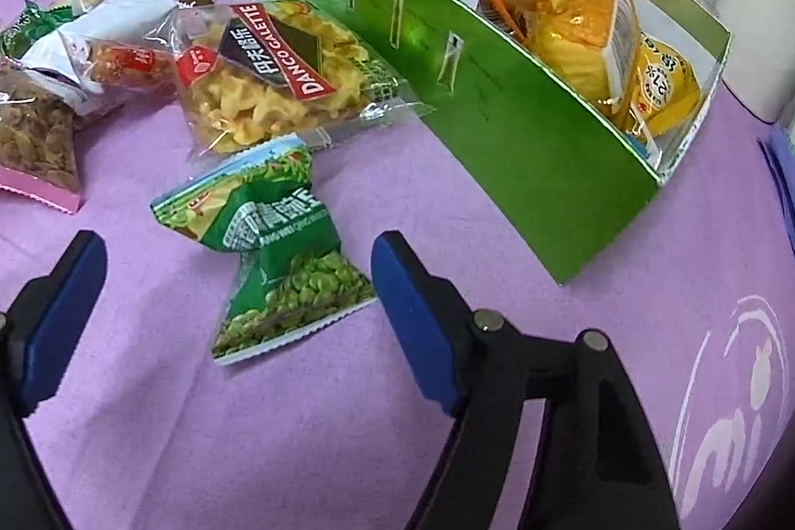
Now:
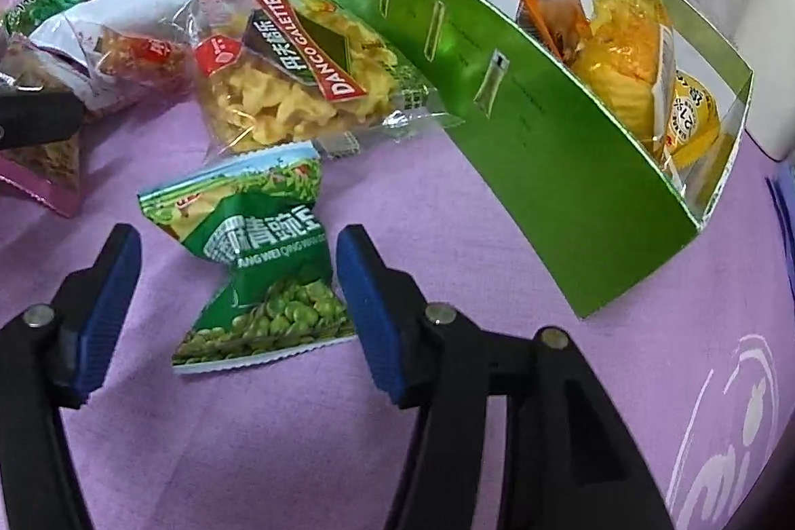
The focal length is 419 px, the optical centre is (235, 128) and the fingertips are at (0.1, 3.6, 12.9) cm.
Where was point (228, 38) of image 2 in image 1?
[206, 48]
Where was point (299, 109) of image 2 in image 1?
[273, 110]
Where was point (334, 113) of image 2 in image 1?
[306, 111]
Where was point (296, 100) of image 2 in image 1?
[269, 102]
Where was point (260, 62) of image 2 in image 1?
[235, 69]
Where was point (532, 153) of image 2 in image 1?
[496, 127]
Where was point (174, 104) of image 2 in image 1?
[162, 106]
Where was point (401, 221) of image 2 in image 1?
[381, 200]
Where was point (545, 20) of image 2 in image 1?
[504, 1]
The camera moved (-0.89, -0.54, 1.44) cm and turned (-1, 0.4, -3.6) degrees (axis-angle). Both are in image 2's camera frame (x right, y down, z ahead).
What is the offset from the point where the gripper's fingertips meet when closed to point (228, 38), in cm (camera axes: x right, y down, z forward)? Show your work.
Same point in image 1: (206, 48)
Lens distortion: small
Corrected for the turn = (206, 48) rotated by (1, -0.4, 3.6) degrees = (208, 39)
Disparity in x = 208 - 228 = -20 px
Pixels from centre = 208 - 235 = -27 px
Depth = (focal length * move right - pixels from centre * move ahead) / disparity = (419 * (-0.89) - (-27) * 1.44) / (-20) = (-372.91 - (-38.88)) / (-20) = -334.03 / (-20) = 16.7 cm
Right of the camera = (x - centre x) * depth / focal length = (228 - 235) * 16.7 / 419 = -0.3 cm
Down from the camera = (y - centre y) * depth / focal length = (38 - 128) * 16.7 / 419 = -3.6 cm
From the fingertips = (right, down, depth) - fingertips = (-0.3, -3.6, 16.7) - (0.1, 3.6, 12.9) = (-0.4, -7.2, 3.8) cm
Between the fingers? no
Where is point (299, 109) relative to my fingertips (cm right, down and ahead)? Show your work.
Same point in image 1: (273, 110)
Lens distortion: small
Corrected for the turn = (273, 110) rotated by (1, -0.4, 3.6) degrees = (271, 105)
Disparity in x = 271 - 299 = -28 px
Pixels from centre = 271 - 235 = 36 px
Depth = (focal length * move right - pixels from centre * move ahead) / disparity = (419 * (-0.89) - 36 * 1.44) / (-28) = (-372.91 - 51.84) / (-28) = -424.75 / (-28) = 15.2 cm
Right of the camera = (x - centre x) * depth / focal length = (299 - 235) * 15.2 / 419 = 2.3 cm
Down from the camera = (y - centre y) * depth / focal length = (109 - 128) * 15.2 / 419 = -0.7 cm
From the fingertips = (right, down, depth) - fingertips = (2.3, -0.7, 15.2) - (0.1, 3.6, 12.9) = (2.2, -4.3, 2.3) cm
Between the fingers? no
